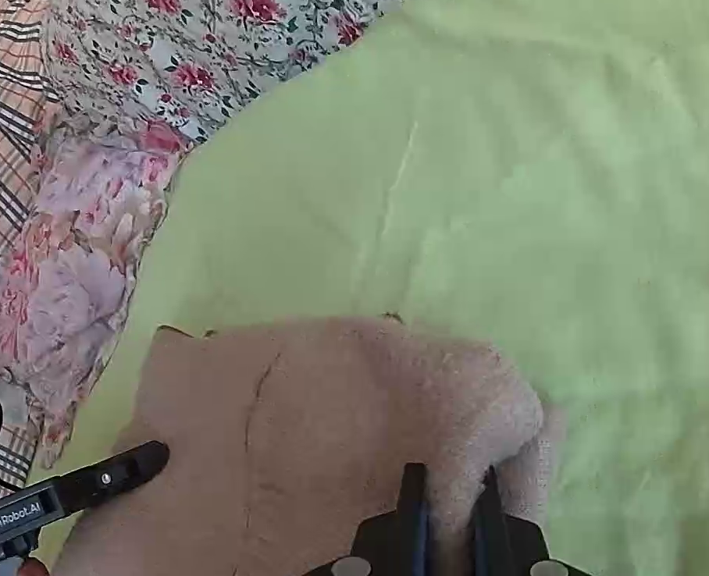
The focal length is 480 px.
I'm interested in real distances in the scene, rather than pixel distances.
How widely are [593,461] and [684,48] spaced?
0.583 ft

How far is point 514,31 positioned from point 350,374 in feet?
0.675

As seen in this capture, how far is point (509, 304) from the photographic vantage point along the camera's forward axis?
17.0cm

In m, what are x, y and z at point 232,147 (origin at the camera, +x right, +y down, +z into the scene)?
(-0.124, -0.141, 0.458)

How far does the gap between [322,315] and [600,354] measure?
14.3cm

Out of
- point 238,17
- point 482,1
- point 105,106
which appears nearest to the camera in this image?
point 482,1

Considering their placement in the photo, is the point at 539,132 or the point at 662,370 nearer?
the point at 662,370

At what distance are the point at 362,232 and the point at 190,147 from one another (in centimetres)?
41.8

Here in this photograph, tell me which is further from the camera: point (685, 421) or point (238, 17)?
point (238, 17)

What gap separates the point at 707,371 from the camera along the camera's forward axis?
0.109m

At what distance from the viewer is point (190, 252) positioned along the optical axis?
0.425 m

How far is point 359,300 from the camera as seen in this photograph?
23.0 centimetres

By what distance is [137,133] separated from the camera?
1.946 ft

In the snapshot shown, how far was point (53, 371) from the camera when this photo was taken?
1.742 feet

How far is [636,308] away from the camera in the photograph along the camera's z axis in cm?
13.5

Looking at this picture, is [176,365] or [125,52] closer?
[176,365]

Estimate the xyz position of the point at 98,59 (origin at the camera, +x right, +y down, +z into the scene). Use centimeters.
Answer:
(-32.3, -28.5, 48.5)

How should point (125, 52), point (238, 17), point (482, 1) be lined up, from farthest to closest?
point (125, 52)
point (238, 17)
point (482, 1)

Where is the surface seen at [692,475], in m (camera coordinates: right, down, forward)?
(0.088, 0.048, 0.097)

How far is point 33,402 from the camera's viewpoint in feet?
1.862

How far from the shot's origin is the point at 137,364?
0.424 m

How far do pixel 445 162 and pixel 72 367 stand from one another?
531 mm

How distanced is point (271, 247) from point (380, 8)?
20.9 centimetres
